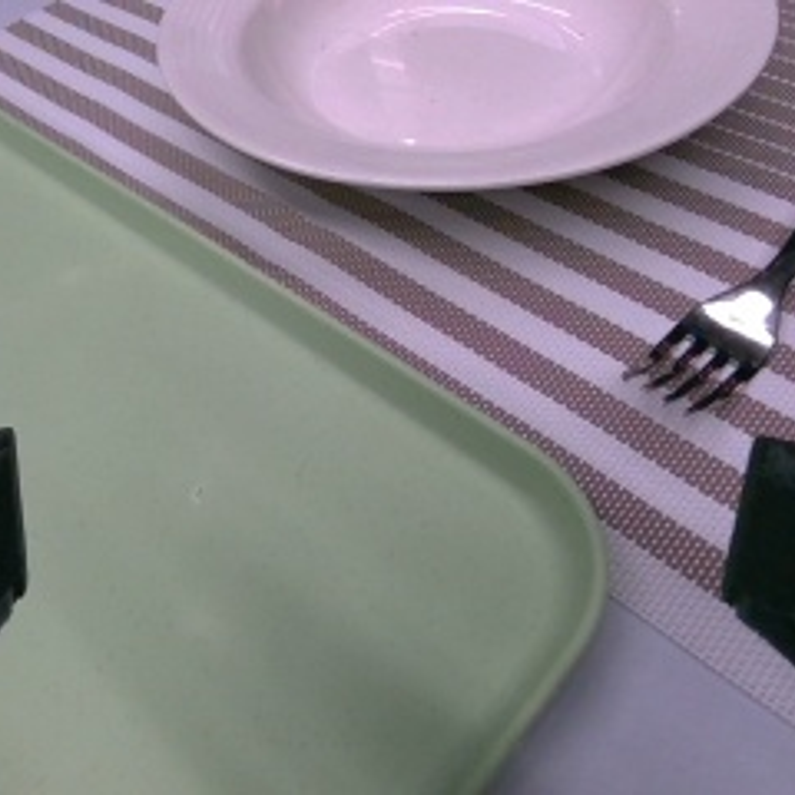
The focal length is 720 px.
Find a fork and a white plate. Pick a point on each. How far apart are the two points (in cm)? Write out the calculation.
Fork: at (723, 339), depth ≈ 19.8 cm
White plate: at (425, 94), depth ≈ 27.2 cm
Offset across the image ≈ 12.1 cm
Depth offset = 27.2 − 19.8 = 7.4 cm
Straight-line distance = √(offset across the image² + depth offset²) = √(12.1² + 7.4²) = 14.2 cm
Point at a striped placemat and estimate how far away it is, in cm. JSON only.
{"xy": [515, 289], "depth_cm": 21.9}
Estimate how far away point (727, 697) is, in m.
0.15
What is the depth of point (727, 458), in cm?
18.0
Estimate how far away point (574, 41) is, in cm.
27.8
